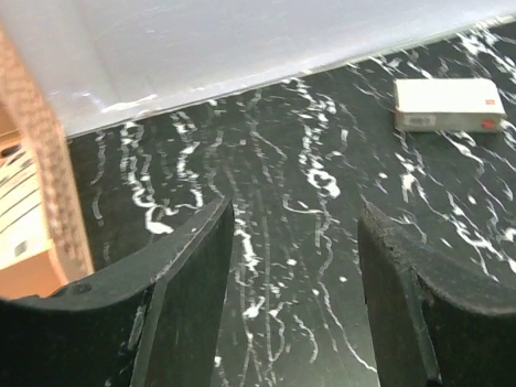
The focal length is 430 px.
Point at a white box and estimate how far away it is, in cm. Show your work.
Position in the image: (457, 105)
Opposite edges: (395, 105), (502, 105)
Span in pixels = 502 − 395 = 107 px
True span ≈ 11.5 cm
Depth = focal length × true span / span in pixels = 430 × 11.5 / 107 = 46.2 cm
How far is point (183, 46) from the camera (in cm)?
52.9
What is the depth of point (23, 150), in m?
0.47
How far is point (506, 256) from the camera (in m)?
0.38
